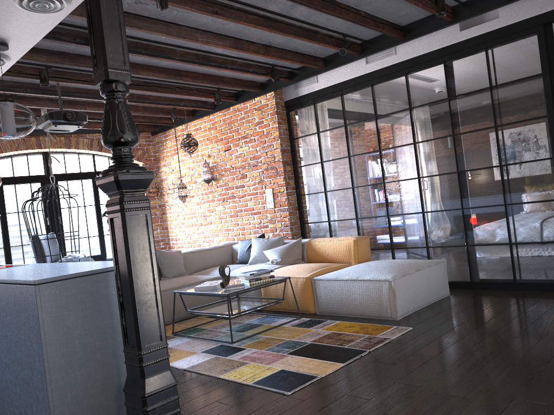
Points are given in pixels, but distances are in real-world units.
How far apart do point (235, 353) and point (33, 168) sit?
43380mm

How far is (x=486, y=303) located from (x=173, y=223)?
17.4ft

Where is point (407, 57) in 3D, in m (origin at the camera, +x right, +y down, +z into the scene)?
(1.38, -1.63, 5.09)

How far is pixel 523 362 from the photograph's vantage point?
8.87 feet

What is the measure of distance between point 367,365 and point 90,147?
20.7ft

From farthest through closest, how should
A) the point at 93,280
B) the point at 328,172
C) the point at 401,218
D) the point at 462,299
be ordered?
the point at 328,172 > the point at 401,218 > the point at 462,299 > the point at 93,280

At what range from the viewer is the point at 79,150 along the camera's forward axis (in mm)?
7735

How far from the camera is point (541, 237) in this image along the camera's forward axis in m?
4.36

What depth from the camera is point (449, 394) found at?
240cm

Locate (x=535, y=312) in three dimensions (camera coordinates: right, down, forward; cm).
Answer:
(199, 79, 369)

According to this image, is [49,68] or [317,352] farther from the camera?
[49,68]

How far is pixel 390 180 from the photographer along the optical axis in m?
5.38

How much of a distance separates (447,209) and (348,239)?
1.07m

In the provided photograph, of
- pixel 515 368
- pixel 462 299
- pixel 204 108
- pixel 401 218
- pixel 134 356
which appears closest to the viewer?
pixel 134 356

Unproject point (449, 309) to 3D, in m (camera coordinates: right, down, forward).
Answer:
(1.47, 0.85, 4.10)

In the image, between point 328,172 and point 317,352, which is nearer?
point 317,352

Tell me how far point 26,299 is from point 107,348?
44 cm

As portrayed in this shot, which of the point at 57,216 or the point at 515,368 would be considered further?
the point at 57,216

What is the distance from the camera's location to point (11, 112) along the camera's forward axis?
10.5 ft

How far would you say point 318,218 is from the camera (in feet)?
20.2

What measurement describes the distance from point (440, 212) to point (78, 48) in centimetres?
389

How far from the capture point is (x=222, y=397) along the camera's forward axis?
2.73m

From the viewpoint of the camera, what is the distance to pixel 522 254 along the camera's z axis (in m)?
4.48
